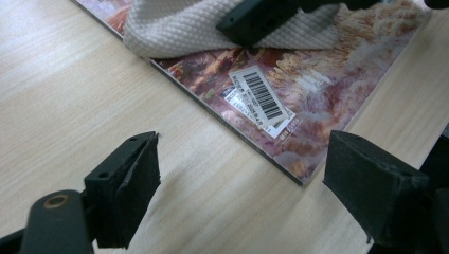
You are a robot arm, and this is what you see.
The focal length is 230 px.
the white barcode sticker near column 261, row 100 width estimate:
1.9 centimetres
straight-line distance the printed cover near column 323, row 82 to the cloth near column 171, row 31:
9.4 centimetres
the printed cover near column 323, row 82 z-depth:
13.7 centimetres
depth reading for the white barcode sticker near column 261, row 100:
13.0 centimetres
